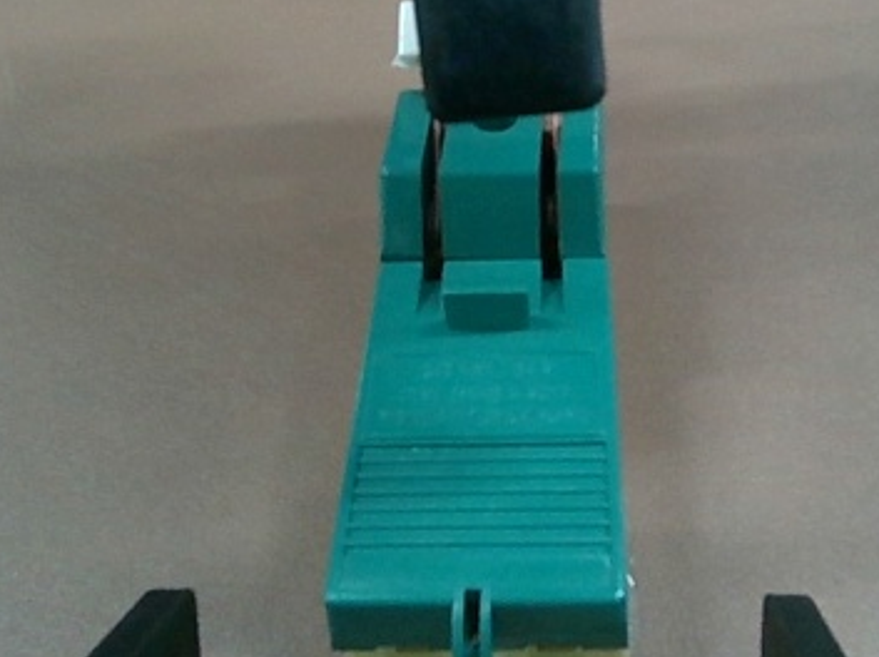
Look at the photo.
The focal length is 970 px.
### my fingertips and the load switch @ (484, 424), less than 8.5 centimetres apart? Reply YES or NO.
YES

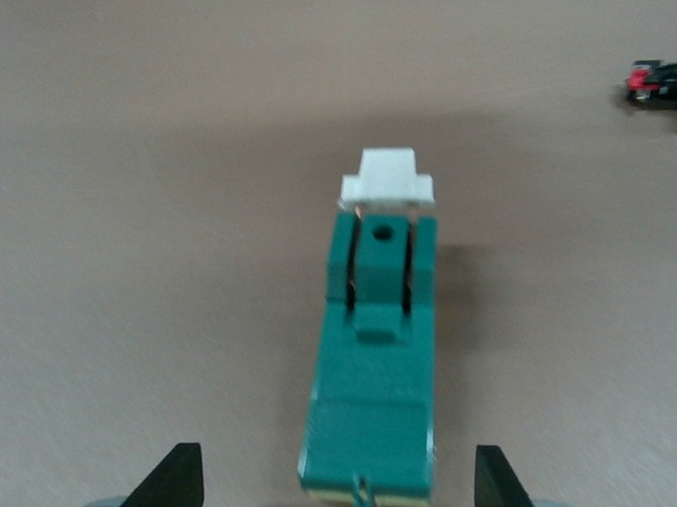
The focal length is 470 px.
### my fingertips and the load switch @ (377, 362), less than 7.4 centimetres apart? Reply YES or NO.
YES

